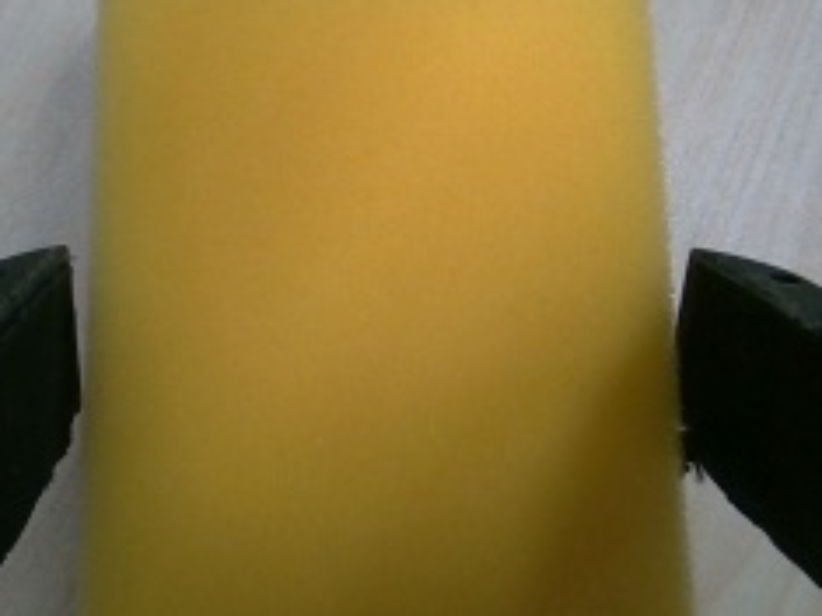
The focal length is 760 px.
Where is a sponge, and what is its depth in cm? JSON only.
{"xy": [379, 253], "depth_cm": 9.2}
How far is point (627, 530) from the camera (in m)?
0.08
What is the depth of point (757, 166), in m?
0.13
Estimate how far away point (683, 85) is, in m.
0.13
